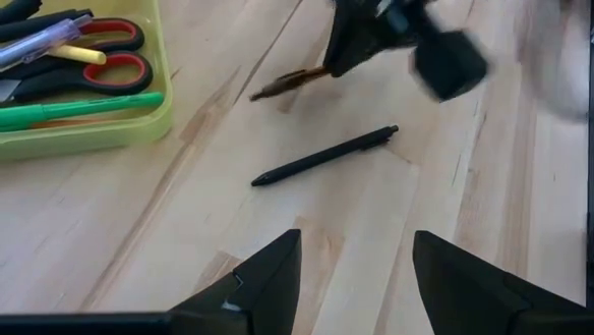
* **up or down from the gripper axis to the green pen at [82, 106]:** up
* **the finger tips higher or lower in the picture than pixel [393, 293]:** higher
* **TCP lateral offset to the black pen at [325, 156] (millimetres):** 13 to the left
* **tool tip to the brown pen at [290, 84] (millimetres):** 231
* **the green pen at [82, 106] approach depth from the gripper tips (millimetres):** 137
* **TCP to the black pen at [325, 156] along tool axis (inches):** 7.0
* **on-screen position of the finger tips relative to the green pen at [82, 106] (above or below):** below
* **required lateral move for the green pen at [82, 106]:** left
